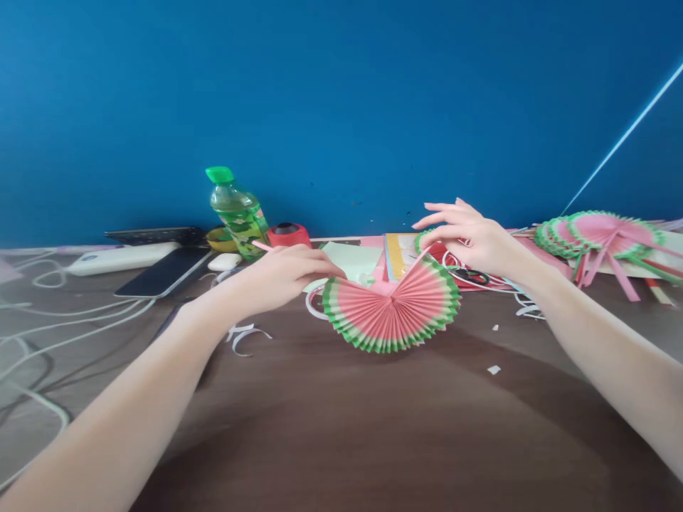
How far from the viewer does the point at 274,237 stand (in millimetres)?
392

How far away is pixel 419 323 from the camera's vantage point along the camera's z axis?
0.241m

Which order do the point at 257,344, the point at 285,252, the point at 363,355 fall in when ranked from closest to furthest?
1. the point at 285,252
2. the point at 363,355
3. the point at 257,344

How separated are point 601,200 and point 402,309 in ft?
1.682

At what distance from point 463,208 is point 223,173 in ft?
1.056

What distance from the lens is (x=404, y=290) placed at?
0.242 meters

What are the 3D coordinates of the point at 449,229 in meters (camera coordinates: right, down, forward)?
(0.114, -0.037, 0.226)

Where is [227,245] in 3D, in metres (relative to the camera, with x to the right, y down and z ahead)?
(-0.208, -0.024, 0.449)

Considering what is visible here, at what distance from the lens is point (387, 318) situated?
0.785ft

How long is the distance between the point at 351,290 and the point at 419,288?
0.250ft

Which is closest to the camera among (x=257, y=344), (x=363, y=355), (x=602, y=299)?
(x=363, y=355)

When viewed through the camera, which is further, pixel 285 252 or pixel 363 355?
pixel 363 355

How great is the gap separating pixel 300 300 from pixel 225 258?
194mm

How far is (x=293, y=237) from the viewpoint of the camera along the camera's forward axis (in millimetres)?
393

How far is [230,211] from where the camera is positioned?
35.9 cm

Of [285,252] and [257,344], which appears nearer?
[285,252]

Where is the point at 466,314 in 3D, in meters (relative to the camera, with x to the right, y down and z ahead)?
(0.181, 0.113, 0.308)

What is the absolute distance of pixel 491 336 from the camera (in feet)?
0.891

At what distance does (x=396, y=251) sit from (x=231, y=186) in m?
0.304

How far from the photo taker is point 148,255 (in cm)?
45.3

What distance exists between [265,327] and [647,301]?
57.5 cm

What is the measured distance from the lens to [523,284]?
0.201 m
